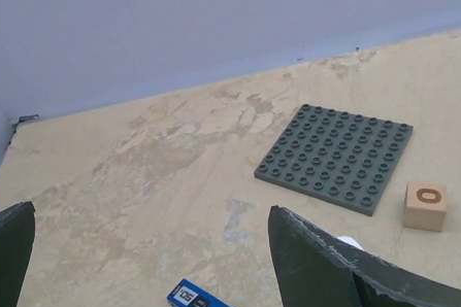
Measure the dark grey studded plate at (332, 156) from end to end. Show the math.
Actual span ≈ 12.5 cm
Opposite edges: (281, 134), (392, 171)
Span in the image = √((392 − 281)² + (171 − 134)²) = 117 px
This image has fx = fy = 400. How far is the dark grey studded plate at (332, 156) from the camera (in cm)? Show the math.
Depth = focal length × actual span / span in the image = 400 × 12.5 / 117 = 42.7 cm
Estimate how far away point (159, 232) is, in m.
0.44
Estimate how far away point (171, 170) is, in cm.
50.2
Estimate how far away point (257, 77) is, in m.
0.59
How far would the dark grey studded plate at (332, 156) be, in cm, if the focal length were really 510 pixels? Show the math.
Depth = focal length × actual span / span in the image = 510 × 12.5 / 117 = 54.5 cm
